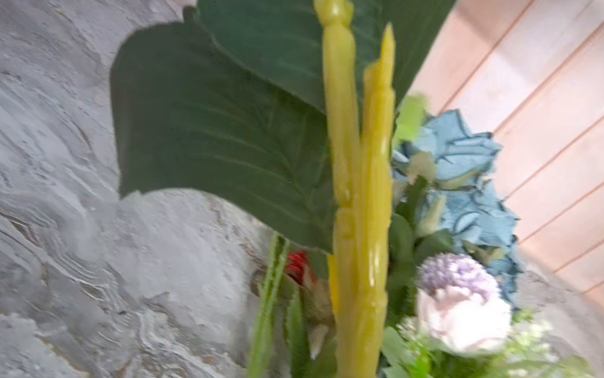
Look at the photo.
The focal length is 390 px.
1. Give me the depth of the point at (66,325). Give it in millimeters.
247 millimeters
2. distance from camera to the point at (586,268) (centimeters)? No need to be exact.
51 centimeters
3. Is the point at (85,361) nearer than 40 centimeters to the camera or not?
yes
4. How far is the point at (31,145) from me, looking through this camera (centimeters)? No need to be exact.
31 centimeters
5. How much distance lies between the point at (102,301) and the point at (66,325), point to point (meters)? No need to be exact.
0.02 meters
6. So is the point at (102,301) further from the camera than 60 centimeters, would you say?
no
